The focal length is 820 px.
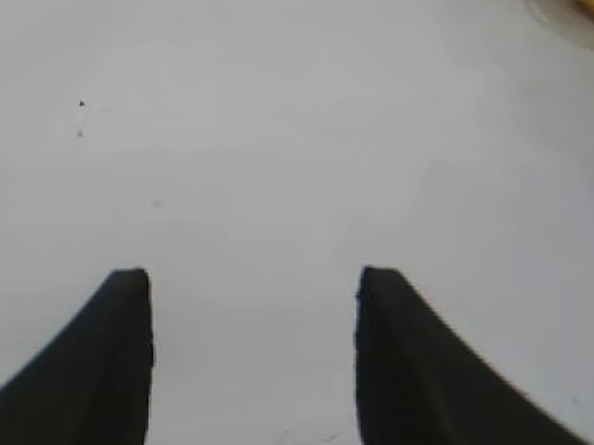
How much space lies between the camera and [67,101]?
40.6cm

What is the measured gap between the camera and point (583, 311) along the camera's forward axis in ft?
1.185

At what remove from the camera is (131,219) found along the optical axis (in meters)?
0.375

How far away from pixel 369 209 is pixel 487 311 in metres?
0.068

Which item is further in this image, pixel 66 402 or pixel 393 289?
pixel 393 289

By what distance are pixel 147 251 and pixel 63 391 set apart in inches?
11.18

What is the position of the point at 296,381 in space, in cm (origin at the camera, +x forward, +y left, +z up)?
(34.1, 0.1, -6.4)

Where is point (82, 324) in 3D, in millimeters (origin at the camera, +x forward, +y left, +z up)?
(101, 26, -12)

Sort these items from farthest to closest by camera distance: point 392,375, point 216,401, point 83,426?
point 216,401
point 392,375
point 83,426

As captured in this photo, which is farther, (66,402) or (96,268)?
(96,268)

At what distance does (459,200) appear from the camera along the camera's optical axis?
15.26 inches

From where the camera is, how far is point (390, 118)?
410 mm

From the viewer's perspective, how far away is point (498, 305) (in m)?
0.361

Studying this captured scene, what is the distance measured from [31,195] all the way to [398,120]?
18.0cm

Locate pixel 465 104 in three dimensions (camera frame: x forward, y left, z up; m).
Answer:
(0.417, -0.085, 0.060)

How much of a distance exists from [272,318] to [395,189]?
0.087 m

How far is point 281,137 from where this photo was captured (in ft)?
1.315

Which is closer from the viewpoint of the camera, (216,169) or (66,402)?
(66,402)

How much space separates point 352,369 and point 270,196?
88mm

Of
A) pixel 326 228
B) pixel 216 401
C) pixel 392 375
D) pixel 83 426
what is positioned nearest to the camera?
pixel 83 426

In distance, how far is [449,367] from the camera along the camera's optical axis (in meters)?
0.094

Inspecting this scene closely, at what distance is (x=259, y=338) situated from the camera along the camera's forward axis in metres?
0.349

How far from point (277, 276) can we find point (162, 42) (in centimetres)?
15.0
